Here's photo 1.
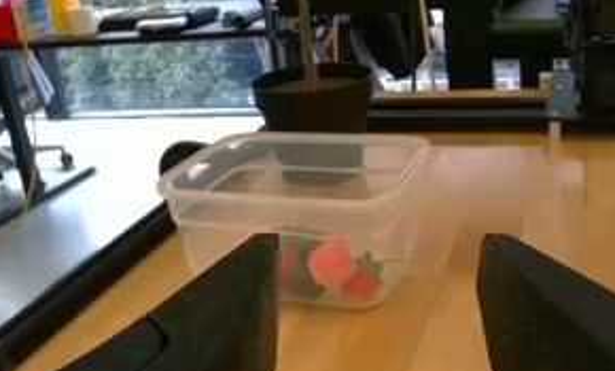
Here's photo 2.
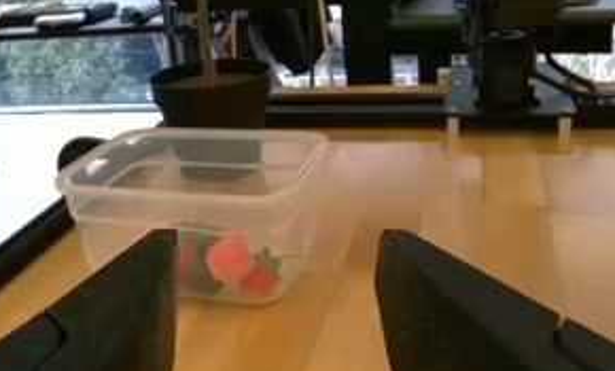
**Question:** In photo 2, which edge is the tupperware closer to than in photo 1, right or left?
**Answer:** left

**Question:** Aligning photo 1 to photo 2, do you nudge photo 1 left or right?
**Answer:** left

